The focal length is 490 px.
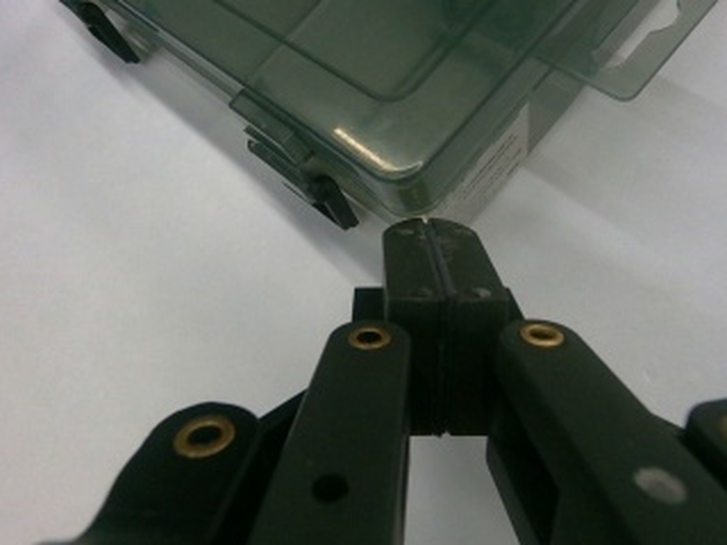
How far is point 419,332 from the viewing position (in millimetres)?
82

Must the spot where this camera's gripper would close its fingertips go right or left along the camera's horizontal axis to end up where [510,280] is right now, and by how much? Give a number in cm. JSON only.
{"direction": "right", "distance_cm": 2.3}

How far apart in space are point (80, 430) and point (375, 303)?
0.352 feet

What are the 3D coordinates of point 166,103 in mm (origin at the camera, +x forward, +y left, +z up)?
(180, 70, 61)

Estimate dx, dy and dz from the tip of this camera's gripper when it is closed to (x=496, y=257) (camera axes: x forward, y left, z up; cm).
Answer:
(1.6, -2.0, 1.2)

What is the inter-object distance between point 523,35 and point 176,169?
120 millimetres

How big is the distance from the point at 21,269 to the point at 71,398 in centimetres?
5.4

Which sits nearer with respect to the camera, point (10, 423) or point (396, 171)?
point (396, 171)

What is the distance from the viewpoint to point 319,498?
5.2 centimetres

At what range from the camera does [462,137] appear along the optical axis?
0.306 feet

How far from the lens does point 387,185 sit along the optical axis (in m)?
0.095

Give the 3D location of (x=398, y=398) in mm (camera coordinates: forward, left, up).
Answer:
(64, -5, -16)

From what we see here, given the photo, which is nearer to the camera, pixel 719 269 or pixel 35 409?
pixel 719 269

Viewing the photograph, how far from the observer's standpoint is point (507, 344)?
0.074 metres

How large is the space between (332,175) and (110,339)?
0.088 meters

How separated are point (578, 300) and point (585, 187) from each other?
31mm

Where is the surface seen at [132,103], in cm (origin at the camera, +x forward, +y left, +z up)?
(18.5, 8.5, 6.2)

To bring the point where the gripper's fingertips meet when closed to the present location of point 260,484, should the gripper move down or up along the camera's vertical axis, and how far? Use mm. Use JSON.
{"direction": "down", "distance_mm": 18}

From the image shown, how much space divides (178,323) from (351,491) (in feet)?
0.365

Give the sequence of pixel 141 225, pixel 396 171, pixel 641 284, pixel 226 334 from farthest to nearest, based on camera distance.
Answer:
1. pixel 141 225
2. pixel 226 334
3. pixel 641 284
4. pixel 396 171

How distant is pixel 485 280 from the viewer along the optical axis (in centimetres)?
8.5

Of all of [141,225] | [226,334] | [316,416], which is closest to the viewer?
[316,416]

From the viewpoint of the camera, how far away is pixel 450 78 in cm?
9.6

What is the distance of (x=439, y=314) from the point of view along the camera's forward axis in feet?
0.264

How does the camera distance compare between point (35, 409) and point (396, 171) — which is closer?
point (396, 171)

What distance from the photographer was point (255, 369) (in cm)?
13.6

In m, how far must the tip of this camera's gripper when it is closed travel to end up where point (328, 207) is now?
0.037
